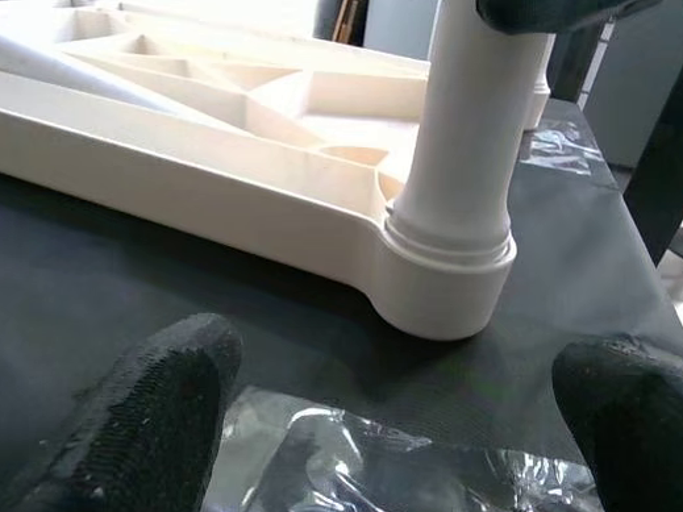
How much farther from the camera is pixel (581, 282) than pixel (1, 420)? No need to be exact.
0.11 m

How much farther from the camera is pixel (21, 353) than pixel (173, 463)? No need to be exact.
0.11 m

How much farther from the camera is pixel (84, 23) than pixel (419, 432)? No need to be exact.
0.34 m

Depth to pixel (392, 470), please. No need to be exact.
0.16 m

Let me check the distance from pixel (21, 353) to pixel (419, 432). No need to be exact.
0.14 m

